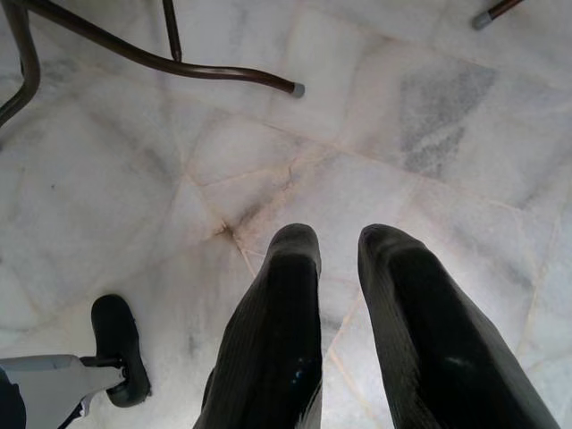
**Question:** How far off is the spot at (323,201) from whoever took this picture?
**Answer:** 682 mm.

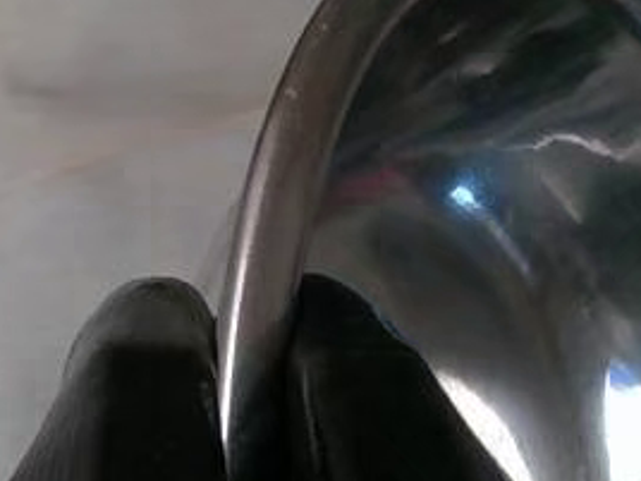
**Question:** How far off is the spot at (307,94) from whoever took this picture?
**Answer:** 92 mm.

